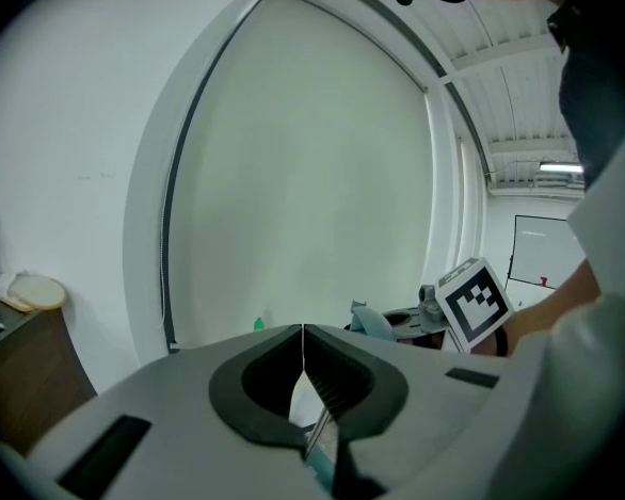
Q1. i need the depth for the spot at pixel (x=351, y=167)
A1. About 67.1 centimetres from the camera.

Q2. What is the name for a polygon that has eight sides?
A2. An octagon

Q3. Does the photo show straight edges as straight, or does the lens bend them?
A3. The wide-angle lens bends many straight edges into curves.

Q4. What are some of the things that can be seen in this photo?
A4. A gripper with black fingers, a cube with a black and white marker, a large pale blind or panel, white walls, a ceiling light, a whiteboard and a person's arm are in view.

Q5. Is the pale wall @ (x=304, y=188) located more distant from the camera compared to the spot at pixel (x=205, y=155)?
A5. yes

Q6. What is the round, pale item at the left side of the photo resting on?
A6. It is resting on a dark brown piece of furniture.

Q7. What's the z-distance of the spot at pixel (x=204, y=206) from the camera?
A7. The depth is 43.6 centimetres.

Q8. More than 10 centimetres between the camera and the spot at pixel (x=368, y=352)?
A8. no

